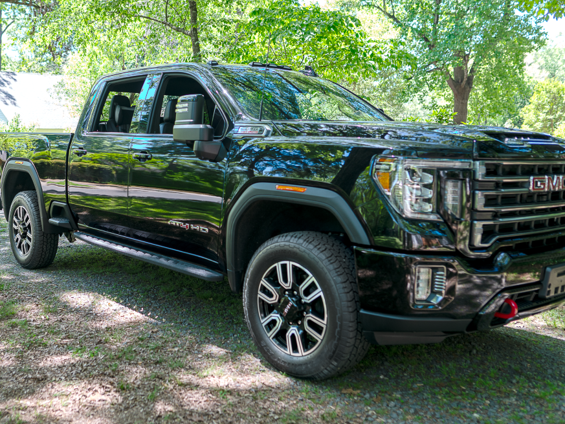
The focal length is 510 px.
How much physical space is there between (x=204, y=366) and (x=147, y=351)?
1.57ft

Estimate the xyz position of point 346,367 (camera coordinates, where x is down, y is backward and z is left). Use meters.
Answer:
(0.91, -2.98, -0.38)

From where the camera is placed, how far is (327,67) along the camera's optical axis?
28.7ft

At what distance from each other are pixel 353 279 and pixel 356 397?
0.72 meters

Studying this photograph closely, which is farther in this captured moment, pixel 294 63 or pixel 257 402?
pixel 294 63

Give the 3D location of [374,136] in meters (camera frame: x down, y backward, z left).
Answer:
(-0.43, -2.92, -0.53)

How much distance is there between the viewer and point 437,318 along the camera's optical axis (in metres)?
2.65

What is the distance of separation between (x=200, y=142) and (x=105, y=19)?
32.9 ft

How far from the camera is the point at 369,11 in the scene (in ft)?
85.6

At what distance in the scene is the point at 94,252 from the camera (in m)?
7.01

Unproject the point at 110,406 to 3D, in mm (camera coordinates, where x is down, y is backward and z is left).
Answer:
(1080, -2851, 954)

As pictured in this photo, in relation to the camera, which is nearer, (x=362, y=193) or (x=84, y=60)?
(x=362, y=193)

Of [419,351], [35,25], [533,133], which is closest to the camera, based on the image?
[533,133]

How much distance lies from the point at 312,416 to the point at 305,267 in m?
0.83

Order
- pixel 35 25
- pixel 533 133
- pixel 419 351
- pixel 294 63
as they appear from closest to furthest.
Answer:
pixel 533 133 → pixel 419 351 → pixel 294 63 → pixel 35 25

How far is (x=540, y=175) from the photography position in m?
2.91

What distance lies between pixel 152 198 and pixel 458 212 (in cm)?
249

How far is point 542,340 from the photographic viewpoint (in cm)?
396

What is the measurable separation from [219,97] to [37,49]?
138 ft

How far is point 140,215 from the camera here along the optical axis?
4.31 m

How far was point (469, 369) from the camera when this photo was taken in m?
3.41

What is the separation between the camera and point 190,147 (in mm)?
3795

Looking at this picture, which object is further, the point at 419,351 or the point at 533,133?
the point at 419,351
